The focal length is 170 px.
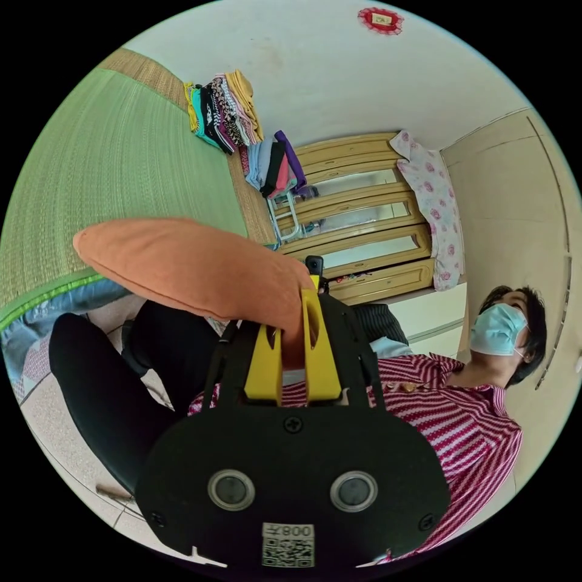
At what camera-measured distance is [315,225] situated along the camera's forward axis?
1.981 meters

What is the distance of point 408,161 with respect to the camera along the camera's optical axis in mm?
1413

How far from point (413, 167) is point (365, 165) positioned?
2.076 ft

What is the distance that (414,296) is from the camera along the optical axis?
1929 millimetres

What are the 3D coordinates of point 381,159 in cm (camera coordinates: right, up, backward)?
(106.8, 165.4, -151.3)

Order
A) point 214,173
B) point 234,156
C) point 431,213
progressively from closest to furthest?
point 214,173
point 234,156
point 431,213

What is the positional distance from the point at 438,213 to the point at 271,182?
1.961 metres

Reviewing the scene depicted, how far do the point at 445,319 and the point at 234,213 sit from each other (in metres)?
2.941

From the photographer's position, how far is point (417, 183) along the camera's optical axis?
4.777 ft

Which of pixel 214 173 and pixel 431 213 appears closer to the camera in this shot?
pixel 214 173

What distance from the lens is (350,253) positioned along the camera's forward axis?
199.4 centimetres

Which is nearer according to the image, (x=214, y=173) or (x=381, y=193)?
(x=214, y=173)

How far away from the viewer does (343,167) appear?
1637 mm

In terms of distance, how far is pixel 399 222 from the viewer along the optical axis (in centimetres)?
175.5

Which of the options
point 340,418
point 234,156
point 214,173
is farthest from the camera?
point 234,156

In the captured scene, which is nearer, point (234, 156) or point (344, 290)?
point (234, 156)

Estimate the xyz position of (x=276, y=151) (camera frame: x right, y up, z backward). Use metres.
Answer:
(-0.165, 1.298, -1.210)

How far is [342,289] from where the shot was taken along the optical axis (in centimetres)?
203.8

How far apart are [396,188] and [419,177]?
36.6cm

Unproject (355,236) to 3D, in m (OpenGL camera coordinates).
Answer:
(0.746, 0.718, -1.920)

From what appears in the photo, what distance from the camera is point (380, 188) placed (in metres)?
1.674

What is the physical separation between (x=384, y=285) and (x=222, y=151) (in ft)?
7.033
